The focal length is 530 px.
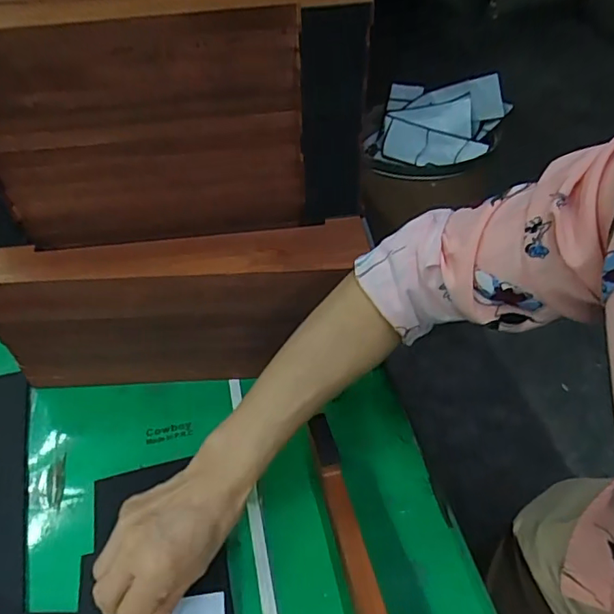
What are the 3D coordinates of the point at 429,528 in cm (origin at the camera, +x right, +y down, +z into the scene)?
(9.8, 17.6, 40.8)

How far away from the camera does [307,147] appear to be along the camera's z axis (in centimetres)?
46.3

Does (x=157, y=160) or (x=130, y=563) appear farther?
(x=157, y=160)

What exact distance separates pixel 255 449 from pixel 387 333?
118mm

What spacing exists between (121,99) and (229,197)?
0.118 meters

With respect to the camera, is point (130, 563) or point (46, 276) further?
point (46, 276)

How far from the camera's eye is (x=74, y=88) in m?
0.420

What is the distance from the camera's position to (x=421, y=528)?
1.337 ft

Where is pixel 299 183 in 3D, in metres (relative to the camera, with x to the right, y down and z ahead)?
(-0.007, -0.112, 0.488)

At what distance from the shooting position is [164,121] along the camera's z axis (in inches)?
17.41

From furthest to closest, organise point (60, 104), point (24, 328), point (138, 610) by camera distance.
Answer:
point (24, 328) > point (60, 104) > point (138, 610)

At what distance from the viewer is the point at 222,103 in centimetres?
43.6

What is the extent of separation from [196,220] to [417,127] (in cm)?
98.7

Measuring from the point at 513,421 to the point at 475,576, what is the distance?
36.05 inches

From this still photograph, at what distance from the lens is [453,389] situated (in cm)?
126.0

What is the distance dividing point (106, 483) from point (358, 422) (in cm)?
22.2

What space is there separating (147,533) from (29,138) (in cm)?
32.8

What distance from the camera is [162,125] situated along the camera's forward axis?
17.50 inches

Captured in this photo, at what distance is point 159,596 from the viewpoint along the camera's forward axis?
0.317 m

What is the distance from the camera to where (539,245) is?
0.269 meters

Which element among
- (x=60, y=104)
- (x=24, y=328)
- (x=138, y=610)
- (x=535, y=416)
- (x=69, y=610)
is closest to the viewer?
(x=138, y=610)

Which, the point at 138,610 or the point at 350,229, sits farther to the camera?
the point at 350,229

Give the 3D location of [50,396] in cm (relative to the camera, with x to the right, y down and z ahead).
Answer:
(-25.8, 9.1, 53.0)
